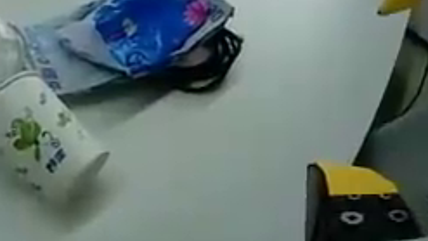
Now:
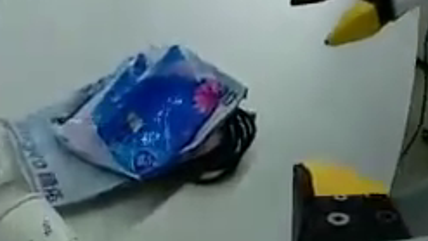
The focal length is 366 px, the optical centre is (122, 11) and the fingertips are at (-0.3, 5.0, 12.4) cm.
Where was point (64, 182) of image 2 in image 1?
[64, 77]
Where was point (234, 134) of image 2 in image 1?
[221, 52]
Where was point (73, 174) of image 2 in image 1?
[72, 71]
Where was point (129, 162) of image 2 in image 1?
[122, 58]
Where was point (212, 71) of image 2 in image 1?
out of view
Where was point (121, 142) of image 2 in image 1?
[117, 42]
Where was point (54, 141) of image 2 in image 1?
[58, 44]
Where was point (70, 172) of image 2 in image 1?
[69, 69]
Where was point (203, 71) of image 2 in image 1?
out of view
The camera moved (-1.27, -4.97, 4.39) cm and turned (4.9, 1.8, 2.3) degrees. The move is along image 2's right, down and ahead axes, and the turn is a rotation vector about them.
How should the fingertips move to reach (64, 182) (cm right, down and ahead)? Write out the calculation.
In image 1: (64, 77)
Lens distortion: too large to triangulate
Estimated depth ≈ 26.9 cm
Right of the camera ≈ -4.6 cm
Down from the camera ≈ 13.8 cm
Offset = (right, down, depth) − fingertips = (-4.6, 13.8, 26.9) − (-0.3, 5.0, 12.4) = (-4.3, 8.8, 14.5) cm
Between the fingers? no
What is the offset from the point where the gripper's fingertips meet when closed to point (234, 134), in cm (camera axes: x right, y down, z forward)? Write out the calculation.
In image 1: (221, 52)
Lens distortion: too large to triangulate
Estimated depth ≈ 32.2 cm
Right of the camera ≈ 10.7 cm
Down from the camera ≈ 11.7 cm
Offset = (right, down, depth) − fingertips = (10.7, 11.7, 32.2) − (-0.3, 5.0, 12.4) = (11.0, 6.7, 19.8) cm
Between the fingers? no
